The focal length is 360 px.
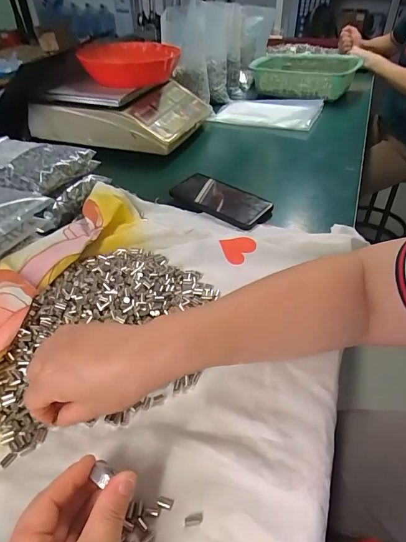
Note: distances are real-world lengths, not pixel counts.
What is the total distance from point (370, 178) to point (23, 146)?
3.826 feet

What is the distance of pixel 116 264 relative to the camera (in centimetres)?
46.0

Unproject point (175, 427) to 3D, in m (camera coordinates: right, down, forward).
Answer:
(-0.023, 0.132, 0.296)

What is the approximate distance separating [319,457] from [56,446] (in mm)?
214

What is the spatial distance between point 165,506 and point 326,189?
0.54 metres

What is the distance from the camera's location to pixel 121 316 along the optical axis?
0.38 m

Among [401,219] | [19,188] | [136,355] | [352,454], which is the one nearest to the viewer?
[136,355]

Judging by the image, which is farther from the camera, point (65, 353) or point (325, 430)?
point (325, 430)

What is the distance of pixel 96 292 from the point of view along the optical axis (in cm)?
40.9

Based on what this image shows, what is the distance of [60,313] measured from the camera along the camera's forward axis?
0.39 metres

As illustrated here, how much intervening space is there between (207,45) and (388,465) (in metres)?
1.05

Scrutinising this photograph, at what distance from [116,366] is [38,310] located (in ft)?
0.60

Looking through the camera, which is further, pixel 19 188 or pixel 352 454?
pixel 19 188

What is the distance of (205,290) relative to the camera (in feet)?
1.42

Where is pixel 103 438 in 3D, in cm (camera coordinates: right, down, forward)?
(-8.4, 14.0, 29.4)

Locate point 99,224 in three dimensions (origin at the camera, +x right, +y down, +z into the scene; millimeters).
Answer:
(-141, -62, 498)

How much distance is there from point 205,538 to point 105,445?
0.344ft

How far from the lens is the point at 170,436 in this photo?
287 millimetres

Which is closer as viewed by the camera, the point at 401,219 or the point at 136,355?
the point at 136,355

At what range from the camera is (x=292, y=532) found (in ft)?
0.78

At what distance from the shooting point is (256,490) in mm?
258

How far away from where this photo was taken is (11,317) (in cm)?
35.3

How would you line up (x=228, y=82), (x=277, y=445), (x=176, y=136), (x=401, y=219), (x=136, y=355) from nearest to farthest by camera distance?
(x=136, y=355), (x=277, y=445), (x=176, y=136), (x=228, y=82), (x=401, y=219)
